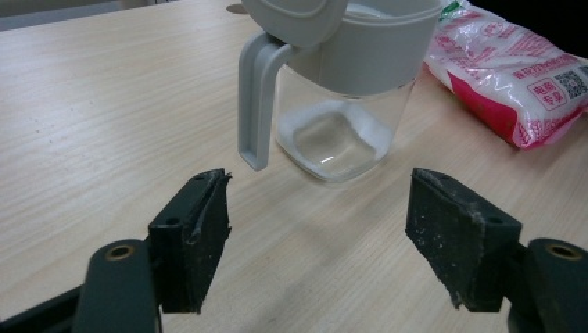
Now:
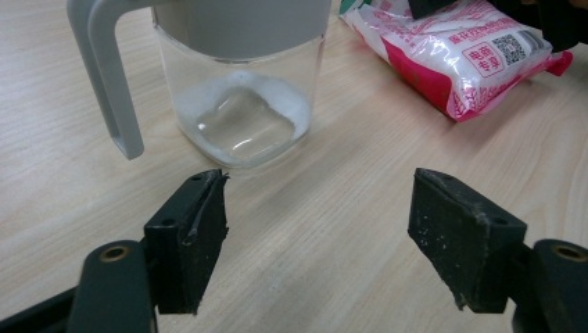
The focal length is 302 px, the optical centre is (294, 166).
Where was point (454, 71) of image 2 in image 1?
[519, 104]
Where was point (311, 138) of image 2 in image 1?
[389, 158]
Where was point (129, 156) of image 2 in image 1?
[256, 168]
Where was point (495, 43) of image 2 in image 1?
[558, 79]
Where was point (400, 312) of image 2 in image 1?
hidden
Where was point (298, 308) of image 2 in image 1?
[400, 300]
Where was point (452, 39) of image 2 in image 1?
[516, 75]
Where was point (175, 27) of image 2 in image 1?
[310, 69]
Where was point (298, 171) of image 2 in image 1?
[383, 187]
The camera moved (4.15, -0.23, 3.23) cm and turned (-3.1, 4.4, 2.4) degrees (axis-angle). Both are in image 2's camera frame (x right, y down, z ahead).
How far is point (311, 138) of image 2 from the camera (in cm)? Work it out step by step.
Match in image 1: (389, 158)
Lens distortion: small
With the camera's turn undone = (389, 158) rotated by (3.1, -4.4, -2.4) degrees = (364, 139)
Parallax in x = 364 - 311 = 53 px
Pixels from centre = 364 - 294 = 70 px
Depth = (focal length * move right - pixels from centre * move ahead) / parallax = (302 * 4.15 - 70 * 3.23) / 53 = (1253.3 - 226.1) / 53 = 1027.2 / 53 = 19.4 cm
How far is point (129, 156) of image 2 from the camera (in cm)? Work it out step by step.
Match in image 1: (256, 168)
Lens distortion: small
With the camera's turn undone = (256, 168) rotated by (3.1, -4.4, -2.4) degrees = (232, 154)
Parallax in x = 232 - 129 = 103 px
Pixels from centre = 232 - 294 = -62 px
Depth = (focal length * move right - pixels from centre * move ahead) / parallax = (302 * 4.15 - (-62) * 3.23) / 103 = (1253.3 - (-200.26)) / 103 = 1453.56 / 103 = 14.1 cm
